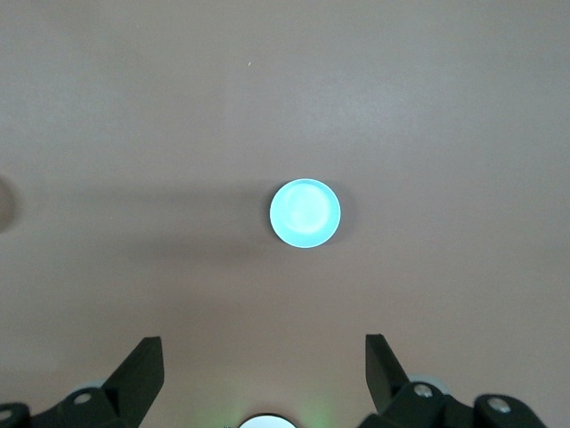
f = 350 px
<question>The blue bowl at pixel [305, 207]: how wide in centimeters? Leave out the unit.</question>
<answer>12.3</answer>
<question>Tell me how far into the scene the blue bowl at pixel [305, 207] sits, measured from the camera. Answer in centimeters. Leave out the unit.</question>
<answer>61.5</answer>
